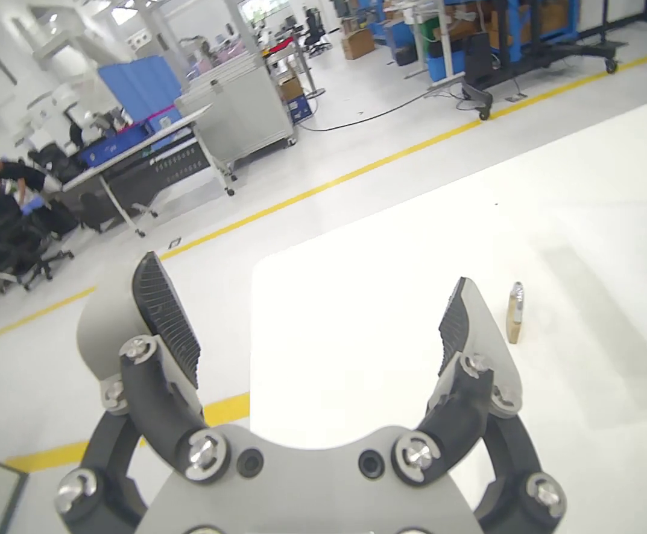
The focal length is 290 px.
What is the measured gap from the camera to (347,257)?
47.1 centimetres

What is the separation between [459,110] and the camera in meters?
2.198

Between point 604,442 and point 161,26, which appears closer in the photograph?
point 604,442

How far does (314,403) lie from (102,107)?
563.2 cm

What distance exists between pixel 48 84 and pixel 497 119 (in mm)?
6014

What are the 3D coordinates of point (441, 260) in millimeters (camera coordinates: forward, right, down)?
(401, 163, -9)

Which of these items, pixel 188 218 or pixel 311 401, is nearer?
pixel 311 401

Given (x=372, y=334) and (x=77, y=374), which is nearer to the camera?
(x=372, y=334)

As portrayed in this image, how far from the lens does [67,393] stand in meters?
1.567

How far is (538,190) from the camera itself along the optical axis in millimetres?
423

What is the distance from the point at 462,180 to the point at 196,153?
2645 mm

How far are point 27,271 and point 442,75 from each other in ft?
16.719

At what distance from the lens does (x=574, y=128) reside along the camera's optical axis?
1576 mm

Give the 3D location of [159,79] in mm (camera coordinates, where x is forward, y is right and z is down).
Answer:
(4096, -2471, -2818)

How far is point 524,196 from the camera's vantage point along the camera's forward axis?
0.424 metres

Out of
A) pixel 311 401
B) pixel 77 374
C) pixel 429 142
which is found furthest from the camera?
pixel 429 142

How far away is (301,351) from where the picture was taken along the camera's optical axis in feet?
1.256

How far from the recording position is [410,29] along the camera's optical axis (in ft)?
11.743

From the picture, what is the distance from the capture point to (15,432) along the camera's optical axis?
4.900ft

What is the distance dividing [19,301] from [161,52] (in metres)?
3.042

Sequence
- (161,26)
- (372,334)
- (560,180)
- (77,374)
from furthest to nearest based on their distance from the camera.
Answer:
(161,26) > (77,374) > (560,180) > (372,334)

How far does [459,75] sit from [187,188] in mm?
3072

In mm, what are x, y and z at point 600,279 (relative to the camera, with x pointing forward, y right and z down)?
(305, 303, 13)
